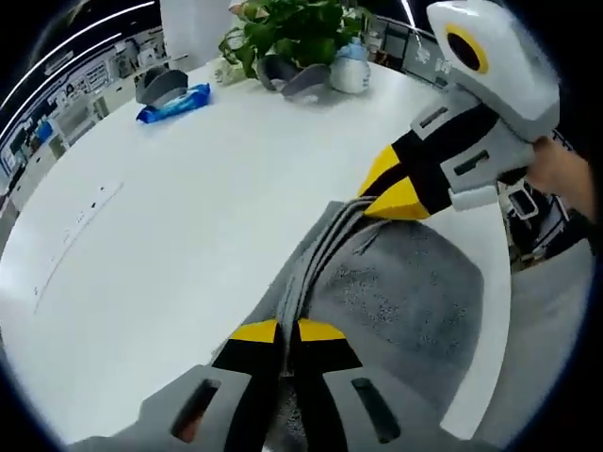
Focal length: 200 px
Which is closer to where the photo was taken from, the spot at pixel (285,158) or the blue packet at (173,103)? The spot at pixel (285,158).
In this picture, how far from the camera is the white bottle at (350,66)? 33.1cm.
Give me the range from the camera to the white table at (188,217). 17.6cm.
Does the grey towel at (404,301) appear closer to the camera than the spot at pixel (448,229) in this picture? Yes.
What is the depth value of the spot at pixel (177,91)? 27.9cm.
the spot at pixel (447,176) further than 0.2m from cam No.
